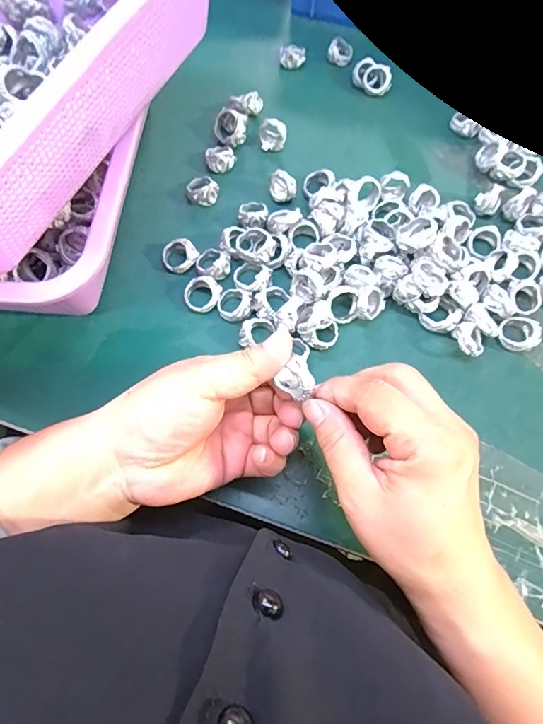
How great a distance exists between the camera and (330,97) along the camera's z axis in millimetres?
432

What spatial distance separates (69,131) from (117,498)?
0.19 metres

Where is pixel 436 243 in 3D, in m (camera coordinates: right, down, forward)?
(0.121, -0.087, 0.321)

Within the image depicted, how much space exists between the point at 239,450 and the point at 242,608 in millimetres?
101

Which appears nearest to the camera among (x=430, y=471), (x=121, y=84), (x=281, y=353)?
(x=430, y=471)

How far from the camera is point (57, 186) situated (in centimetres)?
24.3

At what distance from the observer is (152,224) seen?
36.6 cm

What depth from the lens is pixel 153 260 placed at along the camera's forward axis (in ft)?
1.16

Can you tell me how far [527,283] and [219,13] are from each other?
0.42 metres

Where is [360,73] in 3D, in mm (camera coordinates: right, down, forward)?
(87, -279, 425)

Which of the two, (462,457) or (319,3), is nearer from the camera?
(462,457)

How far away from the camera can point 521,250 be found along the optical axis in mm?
342

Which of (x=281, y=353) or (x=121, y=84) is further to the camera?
(x=121, y=84)

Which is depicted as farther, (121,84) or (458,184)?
(458,184)

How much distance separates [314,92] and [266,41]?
8.8 centimetres

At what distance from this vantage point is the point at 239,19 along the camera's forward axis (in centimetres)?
46.5

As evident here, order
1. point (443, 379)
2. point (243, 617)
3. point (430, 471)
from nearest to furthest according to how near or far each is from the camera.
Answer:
point (243, 617), point (430, 471), point (443, 379)

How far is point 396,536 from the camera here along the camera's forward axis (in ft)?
0.62

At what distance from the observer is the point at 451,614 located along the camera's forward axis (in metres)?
0.19

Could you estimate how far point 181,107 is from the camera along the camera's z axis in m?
0.42

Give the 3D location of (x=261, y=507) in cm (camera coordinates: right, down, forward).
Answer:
(-0.6, 9.4, 28.4)

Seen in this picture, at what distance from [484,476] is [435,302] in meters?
0.13

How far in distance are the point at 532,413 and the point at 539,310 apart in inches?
3.33
